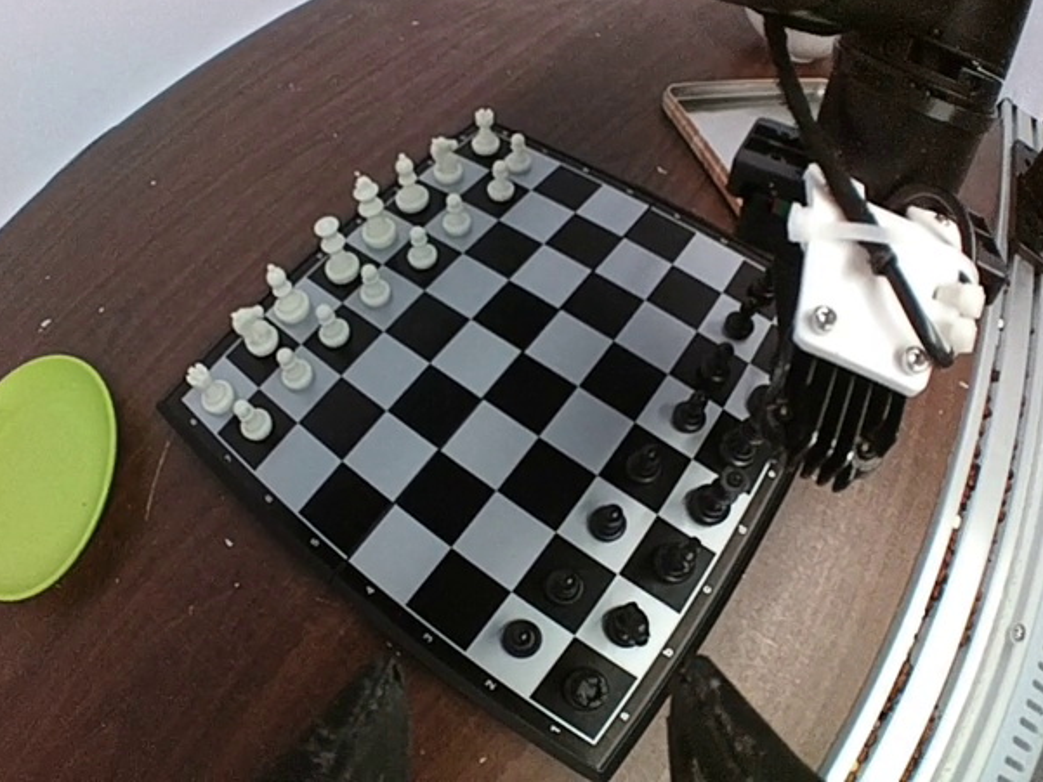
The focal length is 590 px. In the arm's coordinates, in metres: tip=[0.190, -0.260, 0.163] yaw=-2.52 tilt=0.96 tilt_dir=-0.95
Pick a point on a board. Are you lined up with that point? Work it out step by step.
Board: at (453, 444)
Where the gripper would land if lowered vertically: (534, 691)
Gap right in the image ≈ -0.037 m
Gap up in the image ≈ 0.106 m
Image right, in the arm's axes = (cos(yaw), sin(yaw)) = (cos(-2.52), sin(-2.52)) = (-0.813, -0.582)
Image up, in the arm's axes = (-sin(yaw), cos(yaw)) = (0.582, -0.813)
Move = gap right × image right + gap up × image up = -0.037 × (-0.813, -0.582) + 0.106 × (0.582, -0.813) = (0.092, -0.065) m
New position = tip + move = (0.190, -0.260) + (0.092, -0.065) = (0.282, -0.325) m
Length of the move = √(0.092² + (-0.065)²) = 0.113 m
Lined up (within 0.02 m)? 0.113 ≥ 0.02, so no
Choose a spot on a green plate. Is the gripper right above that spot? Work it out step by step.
Green plate: at (40, 436)
Where the gripper would land if lowered vertically: (534, 691)
Gap right in the image ≈ -0.299 m
Gap up in the image ≈ 0.103 m
Image right, in the arm's axes = (cos(yaw), sin(yaw)) = (cos(-2.52), sin(-2.52)) = (-0.813, -0.582)
Image up, in the arm's axes = (-sin(yaw), cos(yaw)) = (0.582, -0.813)
Move = gap right × image right + gap up × image up = -0.299 × (-0.813, -0.582) + 0.103 × (0.582, -0.813) = (0.303, 0.090) m
New position = tip + move = (0.190, -0.260) + (0.303, 0.090) = (0.493, -0.170) m
Length of the move = √(0.303² + 0.090²) = 0.316 m
Lined up (within 0.02 m)? 0.316 ≥ 0.02, so no
